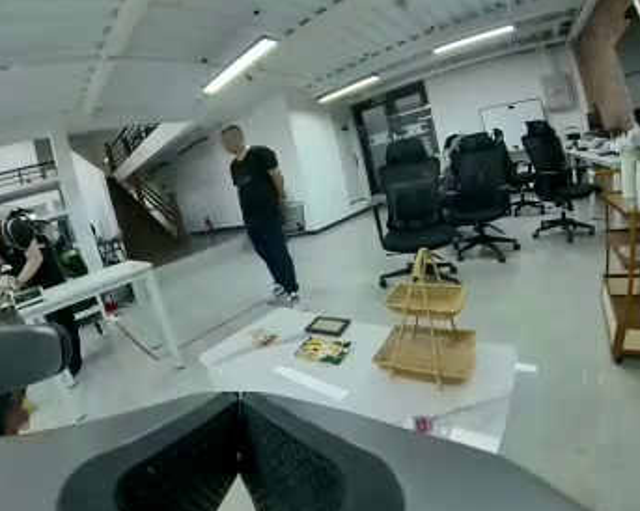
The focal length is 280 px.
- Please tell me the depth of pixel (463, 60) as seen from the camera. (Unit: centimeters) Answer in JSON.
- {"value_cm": 445.0}
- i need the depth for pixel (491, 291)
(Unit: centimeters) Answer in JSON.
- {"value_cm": 201.3}
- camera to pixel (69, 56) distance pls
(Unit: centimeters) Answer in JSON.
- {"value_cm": 166.8}
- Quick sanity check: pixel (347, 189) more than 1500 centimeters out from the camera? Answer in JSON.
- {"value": false}
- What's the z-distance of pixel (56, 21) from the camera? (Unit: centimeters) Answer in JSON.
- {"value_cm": 122.3}
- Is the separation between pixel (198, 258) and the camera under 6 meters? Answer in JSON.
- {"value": true}
